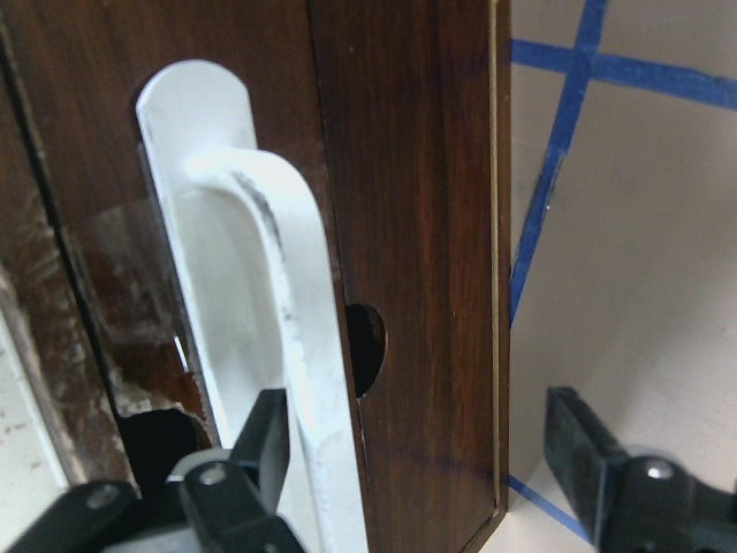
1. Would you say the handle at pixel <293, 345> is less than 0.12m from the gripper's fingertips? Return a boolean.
True
